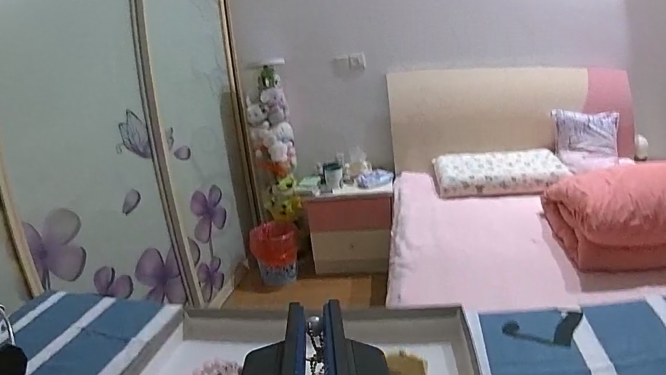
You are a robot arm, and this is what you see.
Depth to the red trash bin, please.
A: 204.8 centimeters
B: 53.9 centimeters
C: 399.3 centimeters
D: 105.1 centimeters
A

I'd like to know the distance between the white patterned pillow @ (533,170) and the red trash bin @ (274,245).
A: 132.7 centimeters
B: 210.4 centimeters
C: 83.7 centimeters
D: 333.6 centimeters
A

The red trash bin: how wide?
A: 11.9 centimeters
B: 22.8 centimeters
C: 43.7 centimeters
B

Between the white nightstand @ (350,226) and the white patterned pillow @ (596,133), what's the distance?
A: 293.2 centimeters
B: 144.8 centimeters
B

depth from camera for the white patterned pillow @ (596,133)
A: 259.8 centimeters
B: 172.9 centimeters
B

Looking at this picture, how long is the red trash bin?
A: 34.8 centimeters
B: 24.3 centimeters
A

